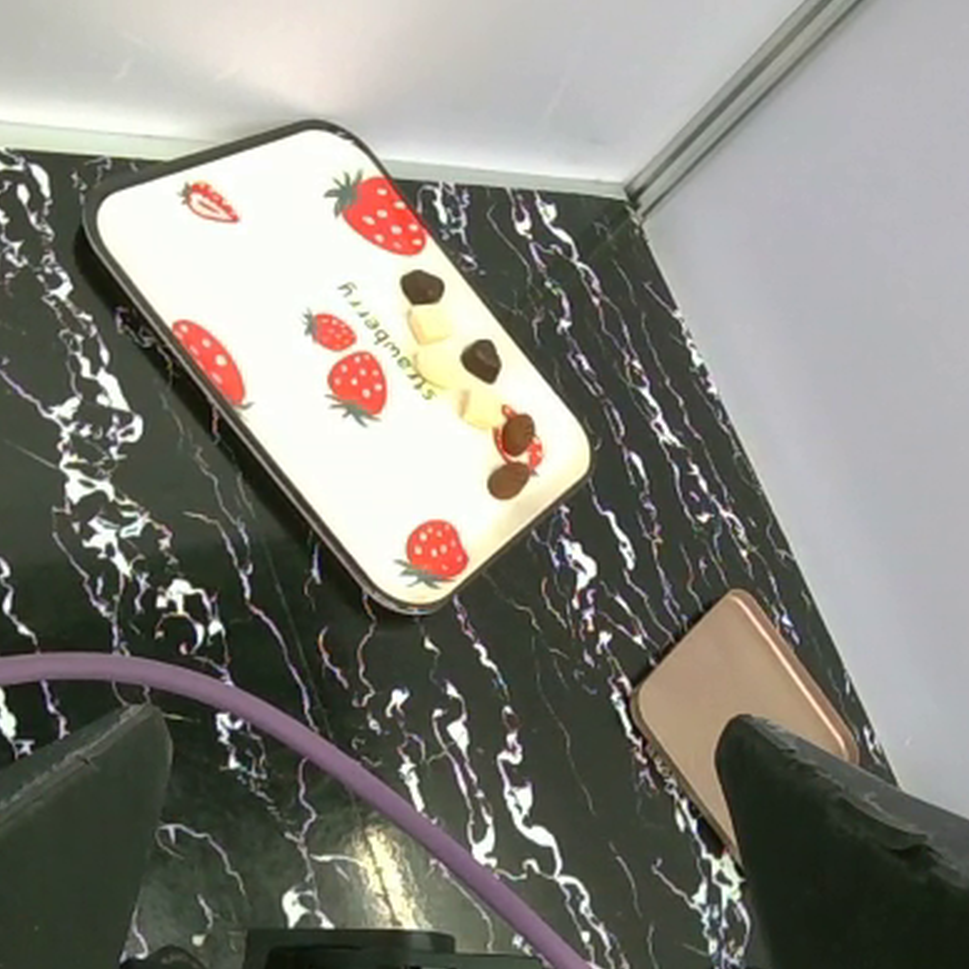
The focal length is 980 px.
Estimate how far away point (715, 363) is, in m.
0.944
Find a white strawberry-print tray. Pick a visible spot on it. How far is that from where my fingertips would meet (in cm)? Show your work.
Where the fingertips would meet: at (443, 730), depth ≈ 14.9 cm
White strawberry-print tray: at (270, 255), depth ≈ 69.8 cm
Forward = object depth - fingertip depth = 69.8 - 14.9 = 54.9 cm
Right of the fingertips ≈ -13.1 cm
Down from the fingertips ≈ -26.9 cm
Distance = sqrt(forward^2 + right^2 + down^2) = sqrt(54.9^2 + (-13.1)^2 + (-26.9)^2) = 62.5 cm
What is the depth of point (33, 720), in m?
0.507
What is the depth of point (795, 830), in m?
0.119
